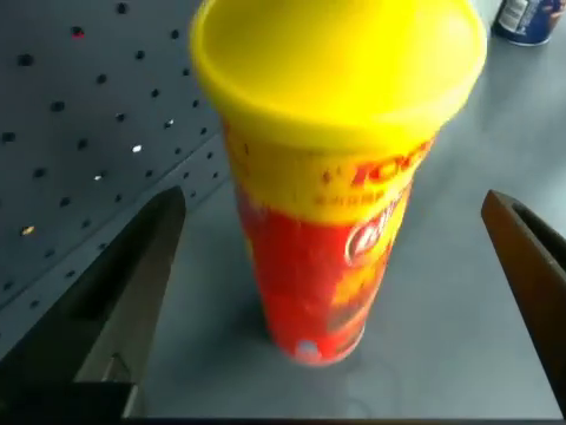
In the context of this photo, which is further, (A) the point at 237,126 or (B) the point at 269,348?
(B) the point at 269,348

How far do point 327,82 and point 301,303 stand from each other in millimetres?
105

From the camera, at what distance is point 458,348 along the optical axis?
244 mm

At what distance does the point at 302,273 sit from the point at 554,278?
77 millimetres

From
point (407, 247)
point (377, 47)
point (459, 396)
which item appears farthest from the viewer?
point (407, 247)

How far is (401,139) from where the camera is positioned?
8.0cm

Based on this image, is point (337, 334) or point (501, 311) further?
point (501, 311)

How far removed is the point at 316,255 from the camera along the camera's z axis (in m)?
0.12

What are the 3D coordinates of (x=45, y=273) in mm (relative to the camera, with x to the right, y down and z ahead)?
(-148, 38, 248)

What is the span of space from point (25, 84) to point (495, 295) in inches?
11.97

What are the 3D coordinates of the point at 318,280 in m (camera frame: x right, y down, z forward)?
(0.013, 0.025, 0.139)

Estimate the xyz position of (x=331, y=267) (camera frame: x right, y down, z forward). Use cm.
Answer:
(1.7, 1.9, 13.1)

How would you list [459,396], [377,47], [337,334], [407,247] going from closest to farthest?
[377,47], [337,334], [459,396], [407,247]

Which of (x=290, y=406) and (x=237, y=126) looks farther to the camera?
(x=290, y=406)

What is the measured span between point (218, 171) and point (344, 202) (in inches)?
9.51

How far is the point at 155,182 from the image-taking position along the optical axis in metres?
0.28

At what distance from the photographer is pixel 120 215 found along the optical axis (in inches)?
10.74

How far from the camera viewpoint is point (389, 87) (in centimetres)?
7.7

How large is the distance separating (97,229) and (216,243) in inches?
3.32

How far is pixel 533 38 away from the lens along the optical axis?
41.4 centimetres

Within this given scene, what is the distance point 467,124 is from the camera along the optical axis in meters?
0.36

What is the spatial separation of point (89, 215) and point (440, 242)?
9.79 inches

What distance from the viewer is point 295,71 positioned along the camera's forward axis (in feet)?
0.26
